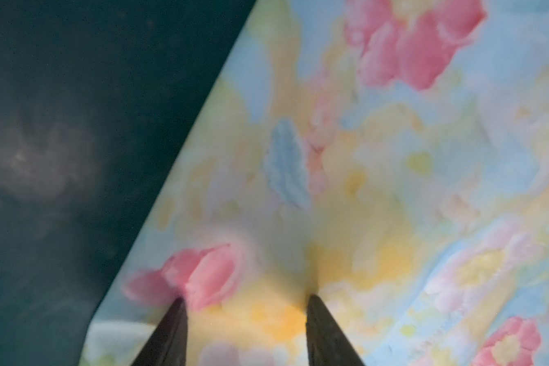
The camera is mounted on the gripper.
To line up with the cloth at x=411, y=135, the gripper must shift right.
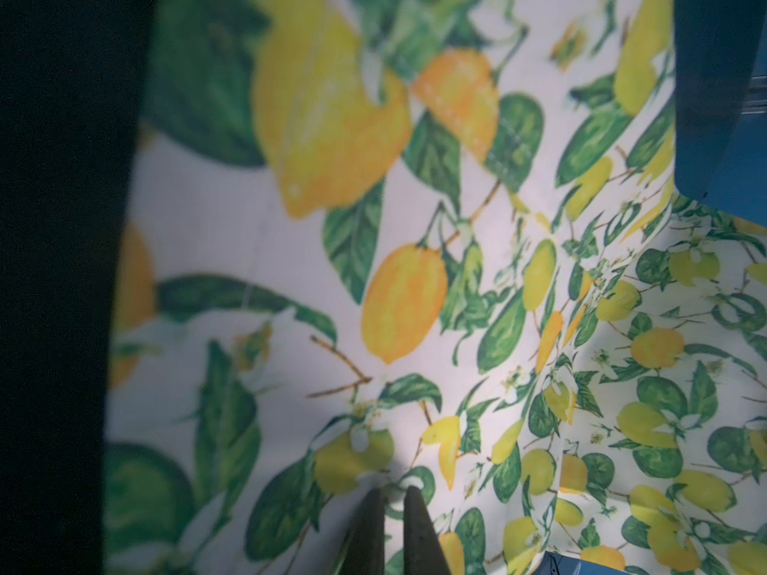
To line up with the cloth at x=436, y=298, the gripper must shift right.
